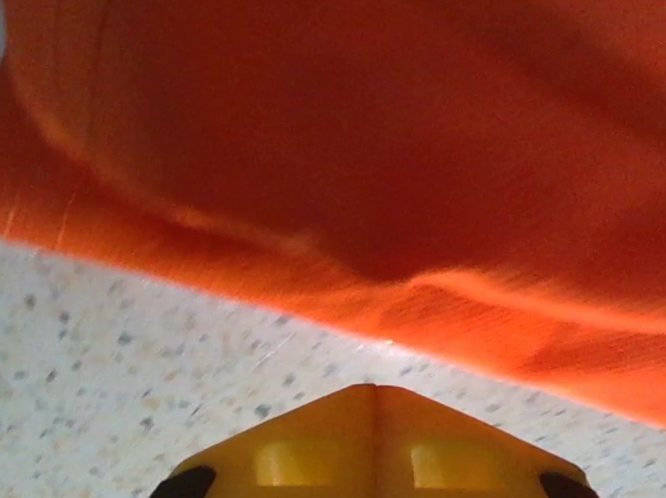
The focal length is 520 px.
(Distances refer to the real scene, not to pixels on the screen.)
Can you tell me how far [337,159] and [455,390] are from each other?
78 millimetres

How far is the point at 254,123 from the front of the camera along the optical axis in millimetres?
90

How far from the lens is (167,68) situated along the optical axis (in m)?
0.084

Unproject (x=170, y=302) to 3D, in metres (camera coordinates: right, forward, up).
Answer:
(-0.035, 0.115, -0.012)

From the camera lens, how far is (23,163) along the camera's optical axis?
0.087 meters

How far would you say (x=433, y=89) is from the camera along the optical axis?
9.1 cm

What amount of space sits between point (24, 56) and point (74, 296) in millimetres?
51

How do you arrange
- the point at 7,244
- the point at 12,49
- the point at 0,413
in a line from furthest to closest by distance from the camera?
the point at 0,413 > the point at 7,244 > the point at 12,49

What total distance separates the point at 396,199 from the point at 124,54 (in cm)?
5.1

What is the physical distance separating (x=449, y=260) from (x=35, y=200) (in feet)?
0.239

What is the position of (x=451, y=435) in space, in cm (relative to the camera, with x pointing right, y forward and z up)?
(1.7, 7.2, -2.6)

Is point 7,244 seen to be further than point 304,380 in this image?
No

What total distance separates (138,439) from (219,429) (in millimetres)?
20

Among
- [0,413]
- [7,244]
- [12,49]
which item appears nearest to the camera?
[12,49]

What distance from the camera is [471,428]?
7.4 cm

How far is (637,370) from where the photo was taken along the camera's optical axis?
0.125m

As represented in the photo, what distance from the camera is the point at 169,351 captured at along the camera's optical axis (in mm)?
122

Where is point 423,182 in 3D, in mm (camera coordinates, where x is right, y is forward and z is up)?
(17, 94, 12)

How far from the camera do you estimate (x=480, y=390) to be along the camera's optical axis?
14.0 cm

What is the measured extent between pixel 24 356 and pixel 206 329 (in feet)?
0.129

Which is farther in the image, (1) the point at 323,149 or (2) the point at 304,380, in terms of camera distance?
(2) the point at 304,380

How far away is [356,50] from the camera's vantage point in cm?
8.9

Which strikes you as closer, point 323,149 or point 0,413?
point 323,149
